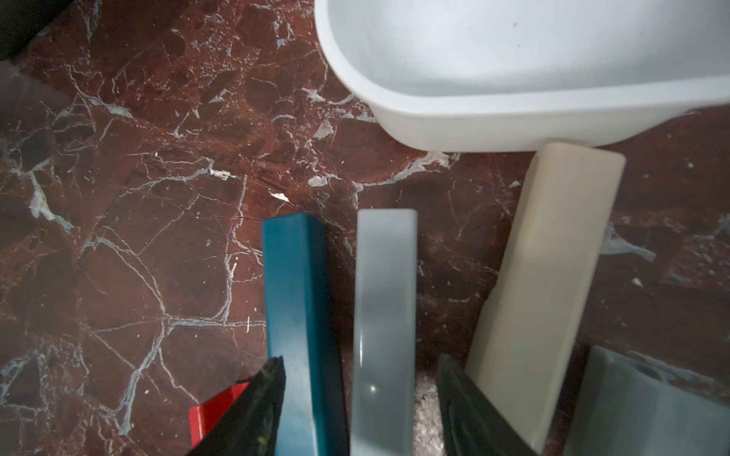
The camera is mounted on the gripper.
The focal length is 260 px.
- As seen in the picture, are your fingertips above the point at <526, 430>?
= yes
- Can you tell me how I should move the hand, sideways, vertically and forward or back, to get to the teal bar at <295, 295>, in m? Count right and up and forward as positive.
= (-0.031, +0.004, +0.034)
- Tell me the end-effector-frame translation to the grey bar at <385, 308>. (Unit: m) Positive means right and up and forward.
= (+0.010, +0.009, +0.021)
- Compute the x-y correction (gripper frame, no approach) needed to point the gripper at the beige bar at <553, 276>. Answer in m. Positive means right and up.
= (+0.072, +0.029)
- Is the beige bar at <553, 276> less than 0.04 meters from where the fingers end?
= no
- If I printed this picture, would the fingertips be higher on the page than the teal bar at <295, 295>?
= no
